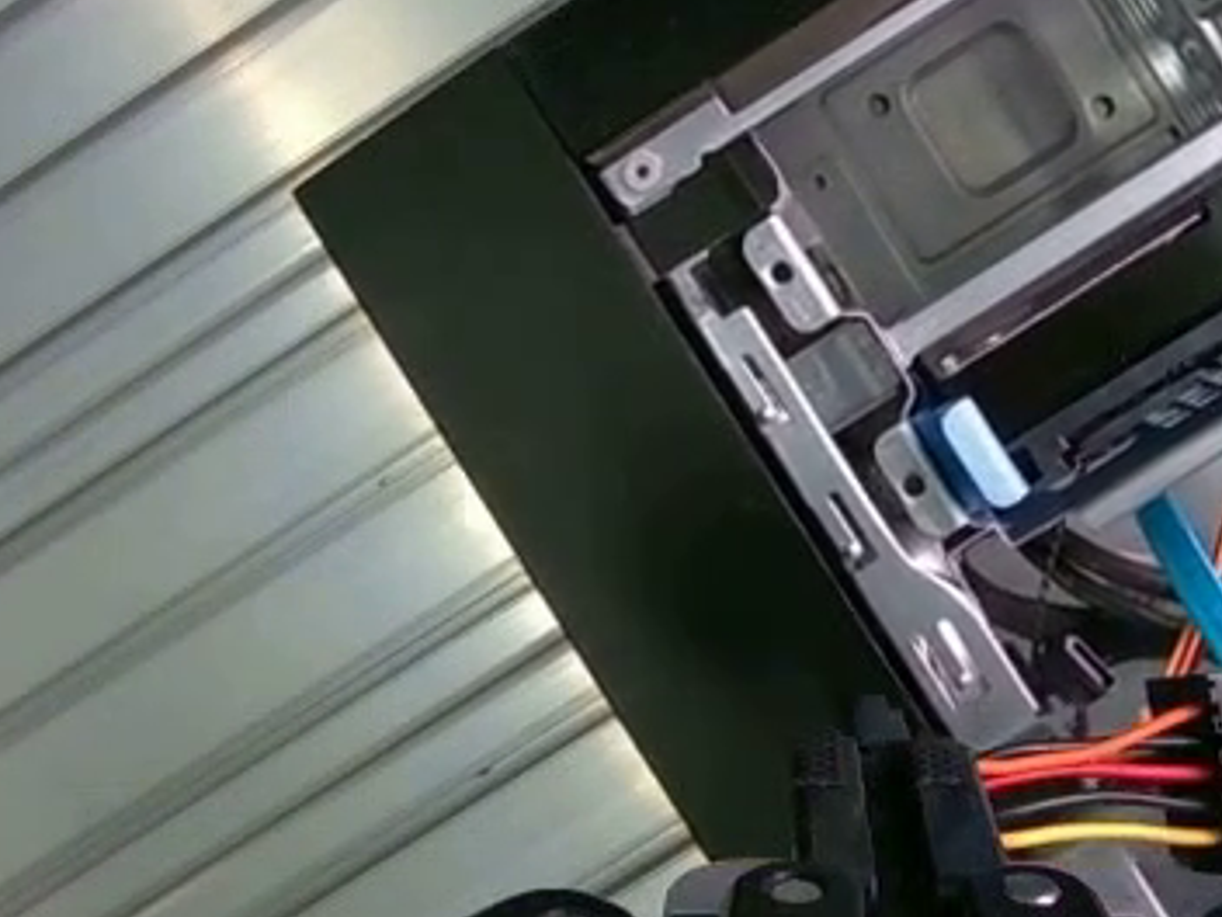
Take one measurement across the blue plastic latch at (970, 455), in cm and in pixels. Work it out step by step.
Actual size ~ 1.8 cm
Edge pixels: (937, 406), (1006, 510)
Apparent size = sqrt((1006 - 937)**2 + (510 - 406)**2) = 125 px
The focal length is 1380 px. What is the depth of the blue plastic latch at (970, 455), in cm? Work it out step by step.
Distance from the camera = focal length * actual size / apparent size = 1380 * 1.8 / 125 = 19.9 cm
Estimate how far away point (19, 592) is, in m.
0.371
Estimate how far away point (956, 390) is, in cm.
20.3
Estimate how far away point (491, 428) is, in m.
0.187
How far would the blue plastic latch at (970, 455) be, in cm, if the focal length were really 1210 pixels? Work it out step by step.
Distance from the camera = focal length * actual size / apparent size = 1210 * 1.8 / 125 = 17.4 cm
